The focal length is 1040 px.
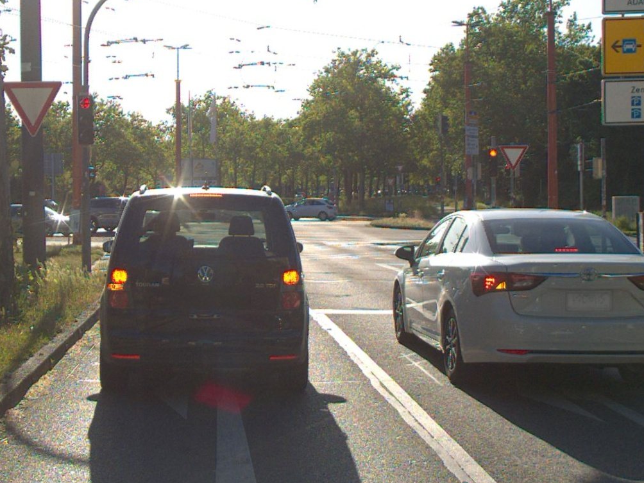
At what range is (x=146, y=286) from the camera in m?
7.98

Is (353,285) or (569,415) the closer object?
(569,415)

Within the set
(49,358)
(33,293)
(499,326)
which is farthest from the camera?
(33,293)

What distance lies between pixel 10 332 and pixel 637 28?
17.1 m

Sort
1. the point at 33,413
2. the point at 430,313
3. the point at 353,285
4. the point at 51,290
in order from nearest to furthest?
1. the point at 33,413
2. the point at 430,313
3. the point at 51,290
4. the point at 353,285

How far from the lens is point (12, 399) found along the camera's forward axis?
736 cm

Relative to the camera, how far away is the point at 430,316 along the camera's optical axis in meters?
10.4

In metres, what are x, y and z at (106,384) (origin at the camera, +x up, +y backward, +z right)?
(-1.15, -8.61, -1.81)

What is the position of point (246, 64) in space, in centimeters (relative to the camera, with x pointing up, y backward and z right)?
(496, -3024, -220)

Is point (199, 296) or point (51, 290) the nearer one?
point (199, 296)

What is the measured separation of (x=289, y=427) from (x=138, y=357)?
4.50 feet

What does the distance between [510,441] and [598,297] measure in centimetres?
190

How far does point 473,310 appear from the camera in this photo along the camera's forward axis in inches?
347

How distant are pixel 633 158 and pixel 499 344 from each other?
66.0 m

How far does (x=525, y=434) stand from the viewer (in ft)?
23.6

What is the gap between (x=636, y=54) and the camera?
2307cm

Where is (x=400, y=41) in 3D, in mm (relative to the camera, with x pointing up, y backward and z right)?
(6345, -34623, 2588)

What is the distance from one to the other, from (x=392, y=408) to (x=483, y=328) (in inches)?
47.3

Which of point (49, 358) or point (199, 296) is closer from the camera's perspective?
point (199, 296)

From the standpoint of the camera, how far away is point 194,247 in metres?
9.69

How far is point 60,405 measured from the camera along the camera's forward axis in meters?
7.73

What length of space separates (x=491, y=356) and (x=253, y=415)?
2.16 metres

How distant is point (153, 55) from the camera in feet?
105
